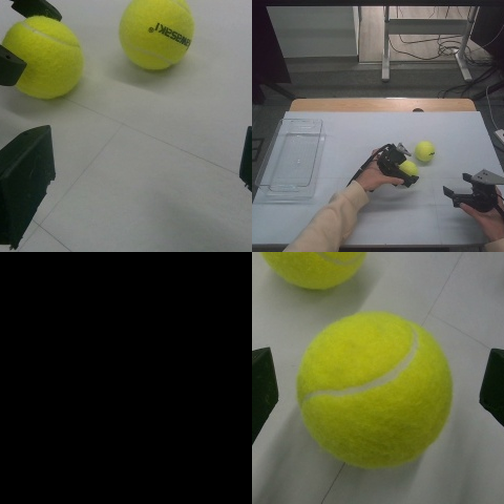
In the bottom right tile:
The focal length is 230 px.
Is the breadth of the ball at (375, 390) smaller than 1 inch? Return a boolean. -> false
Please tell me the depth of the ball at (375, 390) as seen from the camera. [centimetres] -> Around 7.2 centimetres.
